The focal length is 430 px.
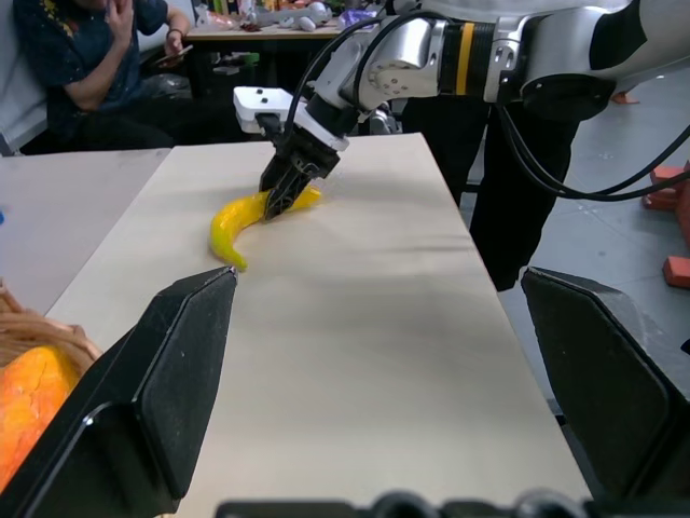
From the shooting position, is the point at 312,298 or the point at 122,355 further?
the point at 312,298

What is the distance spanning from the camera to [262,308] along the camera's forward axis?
0.361m

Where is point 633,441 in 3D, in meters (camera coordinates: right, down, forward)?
(0.046, 0.029, 0.066)

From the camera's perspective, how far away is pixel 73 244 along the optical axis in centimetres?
46.6

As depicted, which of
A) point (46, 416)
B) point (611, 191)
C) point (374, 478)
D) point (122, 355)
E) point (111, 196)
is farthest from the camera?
point (111, 196)

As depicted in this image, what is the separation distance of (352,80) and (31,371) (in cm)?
32.1

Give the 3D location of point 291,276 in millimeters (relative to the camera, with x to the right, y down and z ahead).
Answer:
(-49, 15, 392)

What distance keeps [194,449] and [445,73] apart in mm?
357

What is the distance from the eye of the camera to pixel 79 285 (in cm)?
40.5

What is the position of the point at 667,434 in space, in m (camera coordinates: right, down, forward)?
(0.047, 0.025, 0.061)

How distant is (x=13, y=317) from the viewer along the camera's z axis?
21.8 cm

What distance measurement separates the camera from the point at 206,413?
81 millimetres

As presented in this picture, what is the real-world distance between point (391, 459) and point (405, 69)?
11.70 inches

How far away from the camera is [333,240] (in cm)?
43.5

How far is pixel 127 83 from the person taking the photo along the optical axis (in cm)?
135.5

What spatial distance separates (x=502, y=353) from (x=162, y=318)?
28.2 cm

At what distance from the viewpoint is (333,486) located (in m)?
0.238

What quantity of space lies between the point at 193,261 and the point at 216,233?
0.117 ft

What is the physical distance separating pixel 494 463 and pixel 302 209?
1.084 ft

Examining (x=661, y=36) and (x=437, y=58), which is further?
(x=437, y=58)

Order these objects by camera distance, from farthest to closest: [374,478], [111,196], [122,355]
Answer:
[111,196] → [374,478] → [122,355]

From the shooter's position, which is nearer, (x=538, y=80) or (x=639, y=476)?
(x=639, y=476)

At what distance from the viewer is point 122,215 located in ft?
1.683
